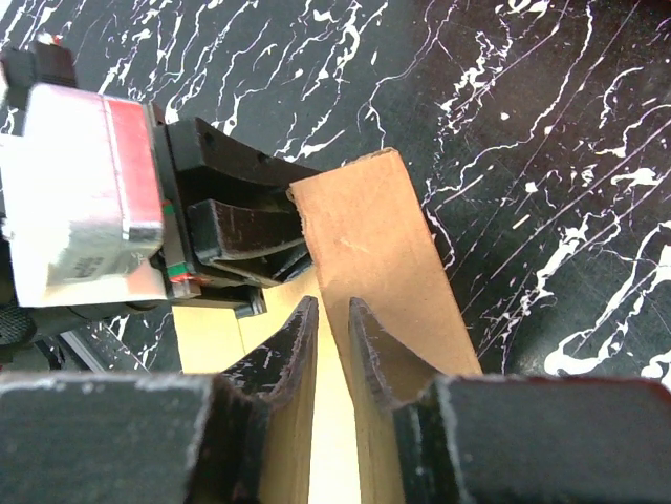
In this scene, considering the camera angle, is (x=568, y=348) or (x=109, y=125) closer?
(x=109, y=125)

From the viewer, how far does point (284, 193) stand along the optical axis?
0.197 m

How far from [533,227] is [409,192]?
4.23 inches

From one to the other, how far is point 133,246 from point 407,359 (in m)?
0.070

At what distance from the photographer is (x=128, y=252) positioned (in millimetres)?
101

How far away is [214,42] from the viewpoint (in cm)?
34.9

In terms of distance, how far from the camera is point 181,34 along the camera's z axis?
0.364m

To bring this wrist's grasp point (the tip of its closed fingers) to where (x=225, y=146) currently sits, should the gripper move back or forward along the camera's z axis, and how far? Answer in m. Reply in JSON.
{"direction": "forward", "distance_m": 0.022}

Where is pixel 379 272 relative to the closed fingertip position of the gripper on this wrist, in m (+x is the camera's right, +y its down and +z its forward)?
(0.017, -0.013, 0.014)

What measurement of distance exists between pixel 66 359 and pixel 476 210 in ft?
1.166

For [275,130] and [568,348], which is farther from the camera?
[275,130]

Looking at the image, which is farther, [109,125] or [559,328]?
[559,328]

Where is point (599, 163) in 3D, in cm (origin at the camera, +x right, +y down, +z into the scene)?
(14.7, -5.3, 23.0)

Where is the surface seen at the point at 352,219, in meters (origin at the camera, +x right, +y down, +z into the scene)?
(0.005, -0.015, 0.169)

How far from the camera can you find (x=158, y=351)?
1.042ft

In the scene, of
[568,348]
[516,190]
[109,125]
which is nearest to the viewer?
[109,125]

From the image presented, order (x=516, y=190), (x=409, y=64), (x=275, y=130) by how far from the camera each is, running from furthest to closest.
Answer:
(x=275, y=130) → (x=409, y=64) → (x=516, y=190)

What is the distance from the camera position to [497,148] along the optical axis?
0.251 meters

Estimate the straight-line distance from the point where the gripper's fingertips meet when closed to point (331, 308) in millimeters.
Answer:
13

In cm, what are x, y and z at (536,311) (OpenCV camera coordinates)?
(11.0, 3.1, 23.0)

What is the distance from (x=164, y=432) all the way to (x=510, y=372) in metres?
0.232

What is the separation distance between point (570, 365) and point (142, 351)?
30.0 cm

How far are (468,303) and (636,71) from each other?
0.162 m

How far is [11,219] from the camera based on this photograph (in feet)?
0.309

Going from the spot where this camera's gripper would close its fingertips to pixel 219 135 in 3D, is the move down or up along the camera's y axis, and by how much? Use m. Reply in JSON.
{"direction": "up", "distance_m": 0.069}

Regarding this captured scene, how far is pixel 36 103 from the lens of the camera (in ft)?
0.309

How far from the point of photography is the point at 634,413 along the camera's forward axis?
1.26 inches
